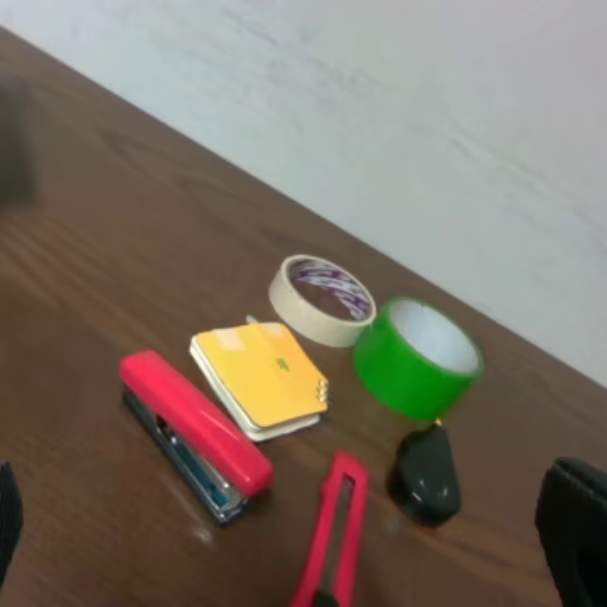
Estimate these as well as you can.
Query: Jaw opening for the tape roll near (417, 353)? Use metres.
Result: roughly 0.080 metres
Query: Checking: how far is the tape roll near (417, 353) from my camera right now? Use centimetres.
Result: roughly 38.5 centimetres
